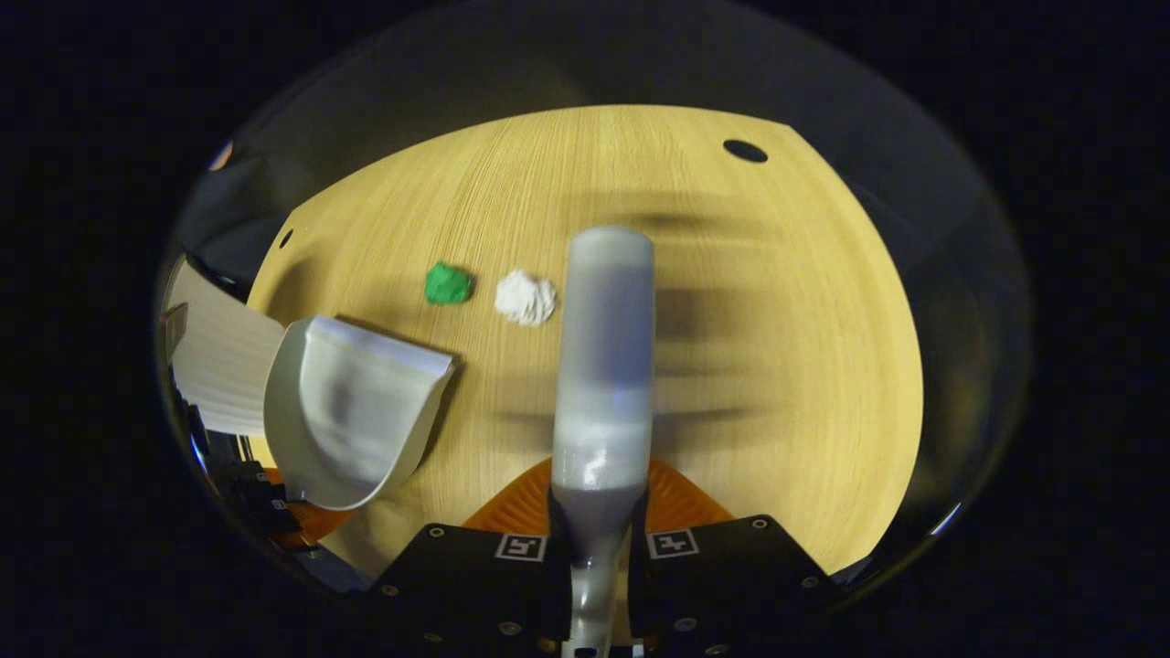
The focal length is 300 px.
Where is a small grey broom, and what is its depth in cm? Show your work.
Position in the image: (605, 347)
Opposite edges: (554, 439), (650, 445)
Span in the image = √((650 − 554)² + (445 − 439)²) = 96 px
Real span ≈ 3.3 cm
Depth = focal length × real span / span in the image = 300 × 3.3 / 96 = 10.3 cm
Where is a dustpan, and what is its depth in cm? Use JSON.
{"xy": [352, 411], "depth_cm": 19.4}
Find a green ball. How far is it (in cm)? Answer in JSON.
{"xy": [448, 282], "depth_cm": 18.7}
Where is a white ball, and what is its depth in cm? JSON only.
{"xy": [526, 297], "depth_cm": 17.3}
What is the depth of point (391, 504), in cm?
17.3
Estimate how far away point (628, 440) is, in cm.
9.6
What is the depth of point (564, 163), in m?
0.214
